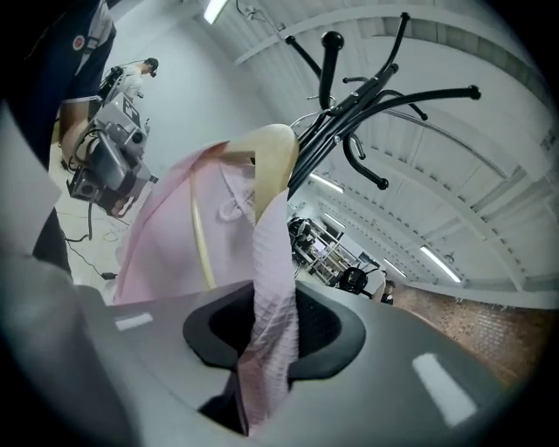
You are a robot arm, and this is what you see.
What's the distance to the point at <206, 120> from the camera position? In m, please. The depth is 1.944 m.
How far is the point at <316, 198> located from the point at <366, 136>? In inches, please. About 118.0 in.
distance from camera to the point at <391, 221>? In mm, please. Maybe 2649 mm.
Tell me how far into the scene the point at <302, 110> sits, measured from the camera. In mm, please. It's roughly 2063 mm from the lens.
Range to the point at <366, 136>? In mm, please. Its depth is about 1586 mm.
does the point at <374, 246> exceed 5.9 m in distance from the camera no
